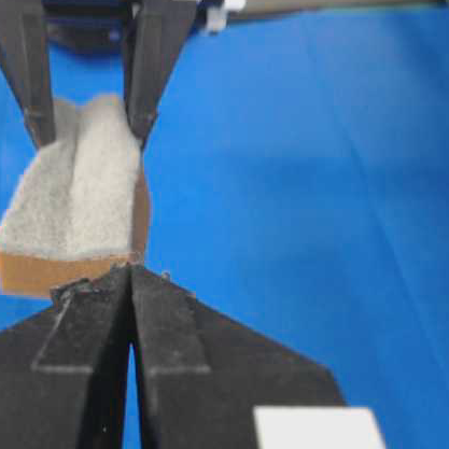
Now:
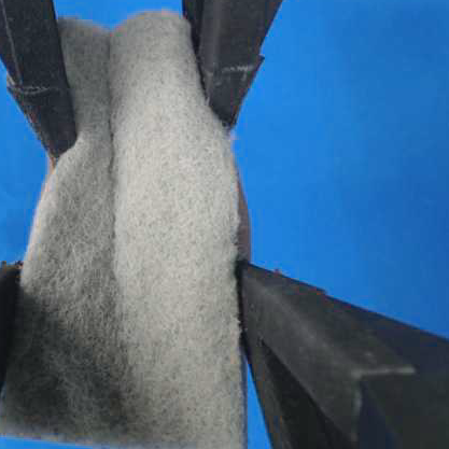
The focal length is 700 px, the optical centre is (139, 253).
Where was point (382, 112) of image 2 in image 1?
[271, 222]
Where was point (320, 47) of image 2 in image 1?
[230, 185]
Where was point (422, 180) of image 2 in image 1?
[297, 260]
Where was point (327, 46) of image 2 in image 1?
[235, 184]
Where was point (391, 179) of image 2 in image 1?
[276, 259]
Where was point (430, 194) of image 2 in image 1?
[301, 268]
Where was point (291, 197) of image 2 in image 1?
[207, 269]
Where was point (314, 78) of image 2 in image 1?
[226, 202]
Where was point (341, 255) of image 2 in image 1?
[240, 303]
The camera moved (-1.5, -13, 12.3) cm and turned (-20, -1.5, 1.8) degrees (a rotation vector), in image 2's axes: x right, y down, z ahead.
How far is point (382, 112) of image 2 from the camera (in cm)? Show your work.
Match in image 1: (271, 222)
Lens distortion: small
Without the rotation = (271, 222) rotated by (20, 1.5, -1.8) degrees = (297, -43)
Disparity in y = -43 - 112 = -155 px
Pixels from centre = -43 - 253 = -296 px
Depth = (focal length * move down - pixels from centre * move ahead) / disparity = (700 * (-13) - (-296) * 12.3) / (-155) = (-9100 - (-3640.8)) / (-155) = -5459.2 / (-155) = 35.2 cm
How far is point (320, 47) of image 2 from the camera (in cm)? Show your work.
Match in image 1: (230, 185)
Lens distortion: small
Without the rotation = (230, 185) rotated by (20, 1.5, -1.8) degrees = (253, -86)
Disparity in y = -86 - 47 = -133 px
Pixels from centre = -86 - 253 = -339 px
Depth = (focal length * move down - pixels from centre * move ahead) / disparity = (700 * (-13) - (-339) * 12.3) / (-133) = (-9100 - (-4169.7)) / (-133) = -4930.3 / (-133) = 37.1 cm
